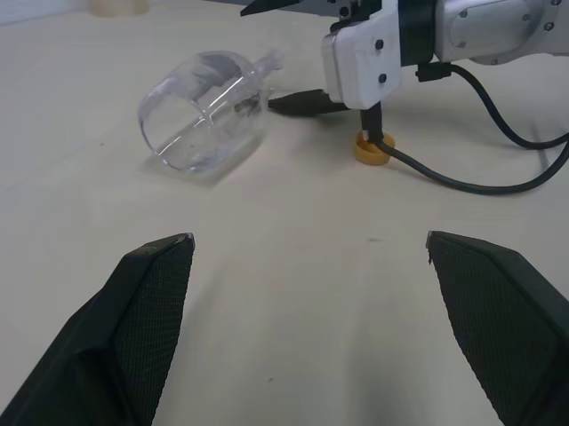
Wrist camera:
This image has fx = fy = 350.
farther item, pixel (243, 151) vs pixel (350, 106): Pixel (243, 151).
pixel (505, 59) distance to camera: 0.238 meters.
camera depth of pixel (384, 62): 0.207 meters.
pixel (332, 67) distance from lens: 0.203 meters.
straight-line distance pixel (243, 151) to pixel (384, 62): 0.120 meters.
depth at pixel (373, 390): 0.141 meters.
